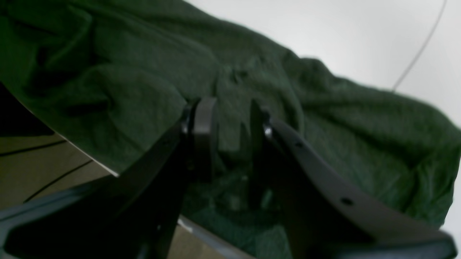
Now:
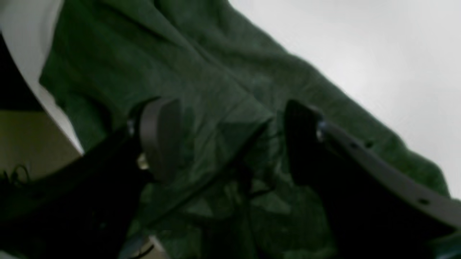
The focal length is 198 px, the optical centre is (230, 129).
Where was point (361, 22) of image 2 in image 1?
out of view
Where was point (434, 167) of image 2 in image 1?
[318, 61]
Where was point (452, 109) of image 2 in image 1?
[323, 23]
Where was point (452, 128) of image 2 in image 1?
[325, 34]
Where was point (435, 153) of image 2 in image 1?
[318, 53]
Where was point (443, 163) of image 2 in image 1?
[324, 59]
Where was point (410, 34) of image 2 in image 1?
out of view
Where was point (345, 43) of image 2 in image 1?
out of view
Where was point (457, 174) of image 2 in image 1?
[334, 65]
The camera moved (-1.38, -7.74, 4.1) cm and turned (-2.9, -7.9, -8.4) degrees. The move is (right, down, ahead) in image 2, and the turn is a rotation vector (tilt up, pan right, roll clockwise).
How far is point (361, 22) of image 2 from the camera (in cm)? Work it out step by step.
Match in image 1: out of view, so can't triangulate
Depth by eye ≈ 12.7 cm
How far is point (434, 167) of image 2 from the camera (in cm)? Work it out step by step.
Match in image 1: (318, 61)
Lens distortion: small
Without the rotation = (318, 61) rotated by (2.9, 7.9, 8.4) degrees = (366, 61)
Parallax in y = 61 - 167 = -106 px
Pixels from centre = 61 - 129 = -68 px
Depth = (focal length × move down - pixels from centre × move ahead) / parallax = (198 × (-7.74) - (-68) × 4.1) / (-106) = (-1532.52 - (-278.8)) / (-106) = -1253.72 / (-106) = 11.8 cm
